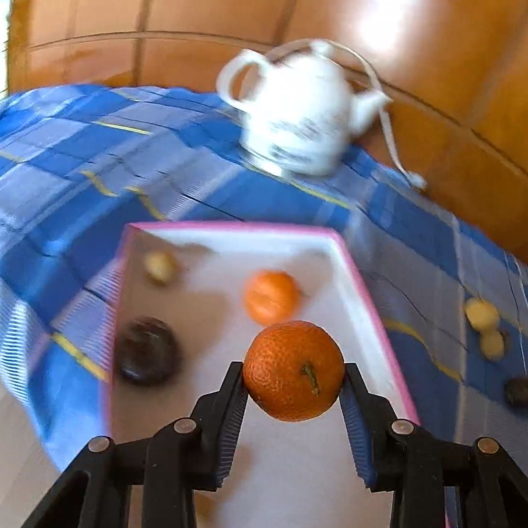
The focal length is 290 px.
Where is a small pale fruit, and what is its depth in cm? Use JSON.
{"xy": [481, 314], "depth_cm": 29.7}
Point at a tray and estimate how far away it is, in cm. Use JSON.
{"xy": [293, 511], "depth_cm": 14.4}
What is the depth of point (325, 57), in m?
0.298
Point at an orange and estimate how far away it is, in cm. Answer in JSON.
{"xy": [293, 372], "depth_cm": 9.8}
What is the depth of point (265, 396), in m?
0.099
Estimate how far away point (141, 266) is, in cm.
21.8
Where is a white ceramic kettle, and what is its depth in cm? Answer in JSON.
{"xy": [303, 113], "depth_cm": 31.7}
